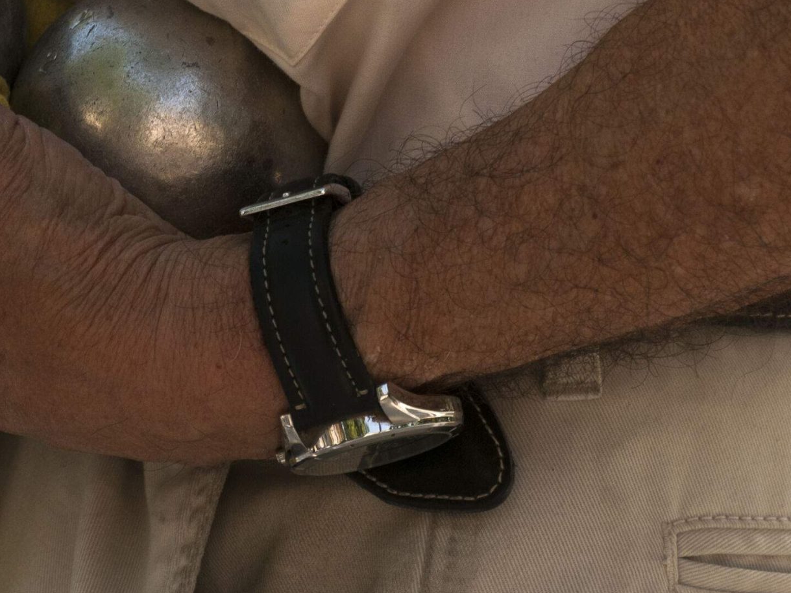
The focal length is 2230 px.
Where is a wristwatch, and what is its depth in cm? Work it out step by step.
Location: (326, 345)
Endpoints: (270, 195), (373, 464)
Size in pixels = sqrt((373 - 270)^2 + (464 - 195)^2) = 288 px
Actual size ≈ 6.3 cm
Depth = focal length * actual size / size in pixels = 2230 * 6.3 / 288 = 48.8 cm
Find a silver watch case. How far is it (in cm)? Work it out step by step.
Location: (373, 435)
Endpoints: (275, 458), (462, 410)
Size in pixels = sqrt((462 - 275)^2 + (458 - 410)^2) = 193 px
Actual size ≈ 4.3 cm
Depth = focal length * actual size / size in pixels = 2230 * 4.3 / 193 = 49.7 cm
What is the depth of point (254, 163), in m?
0.524
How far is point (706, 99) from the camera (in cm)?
46.5
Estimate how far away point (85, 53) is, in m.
0.524
